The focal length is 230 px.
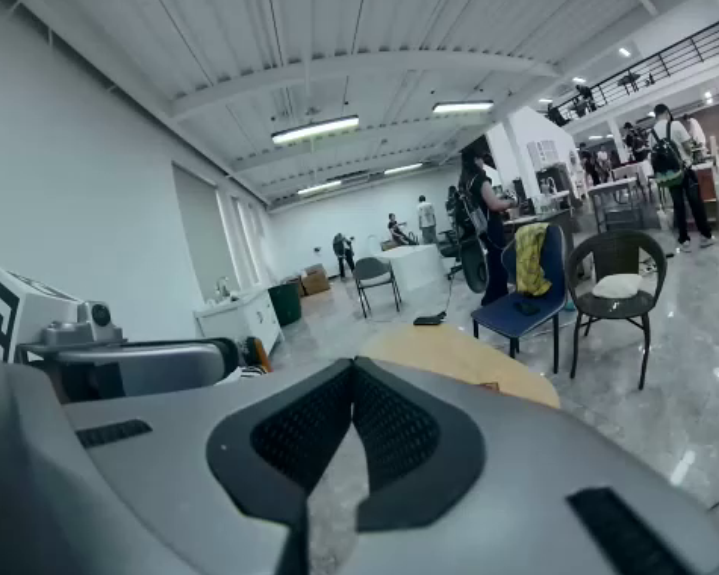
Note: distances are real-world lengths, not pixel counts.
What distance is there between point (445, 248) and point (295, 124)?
2.96m

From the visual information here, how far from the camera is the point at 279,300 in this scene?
333.5 centimetres

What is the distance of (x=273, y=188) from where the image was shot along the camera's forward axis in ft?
13.81

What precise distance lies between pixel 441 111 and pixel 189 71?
129.15 inches

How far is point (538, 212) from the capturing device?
1.77 metres

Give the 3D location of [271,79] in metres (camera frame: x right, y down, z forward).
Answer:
(-0.824, -1.865, 1.494)

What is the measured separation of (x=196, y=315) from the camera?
181.6 cm

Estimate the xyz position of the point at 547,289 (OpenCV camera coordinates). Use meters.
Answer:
(0.966, 0.045, 1.000)

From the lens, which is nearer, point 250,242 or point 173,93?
point 173,93

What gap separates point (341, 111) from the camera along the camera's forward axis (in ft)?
8.79

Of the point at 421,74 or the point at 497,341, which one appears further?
the point at 421,74

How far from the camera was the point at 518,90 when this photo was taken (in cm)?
257.0

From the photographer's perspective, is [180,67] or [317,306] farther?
[317,306]

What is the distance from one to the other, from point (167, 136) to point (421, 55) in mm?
2942

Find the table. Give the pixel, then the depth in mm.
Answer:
(473, 359), 817 mm

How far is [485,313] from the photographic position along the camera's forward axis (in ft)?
3.89

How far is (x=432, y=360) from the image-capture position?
35.68 inches

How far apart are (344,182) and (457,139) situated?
2746 millimetres
